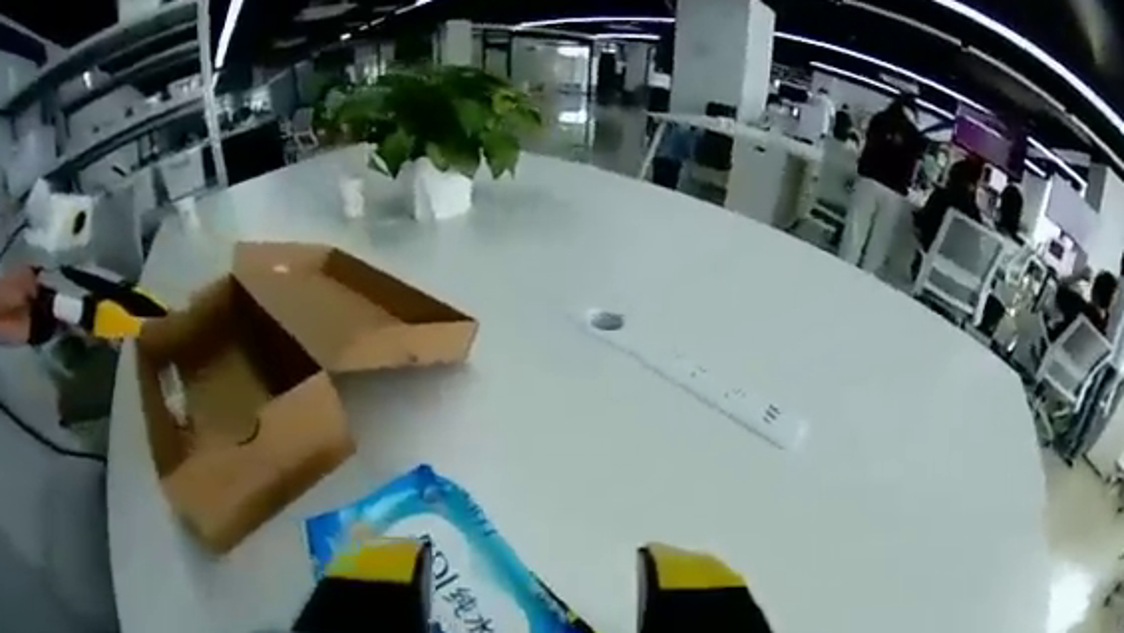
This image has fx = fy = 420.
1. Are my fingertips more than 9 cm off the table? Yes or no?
Yes.
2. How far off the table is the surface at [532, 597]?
Approximately 3.4 cm.
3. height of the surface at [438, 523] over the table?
Approximately 3.7 cm.
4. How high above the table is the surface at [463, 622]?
Approximately 3.6 cm.
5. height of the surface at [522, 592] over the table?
Approximately 3.4 cm.
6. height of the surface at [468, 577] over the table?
Approximately 3.6 cm.
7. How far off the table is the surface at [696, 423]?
Approximately 0.0 cm.
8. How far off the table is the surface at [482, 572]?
Approximately 3.5 cm.
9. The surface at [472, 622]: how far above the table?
Approximately 3.6 cm.
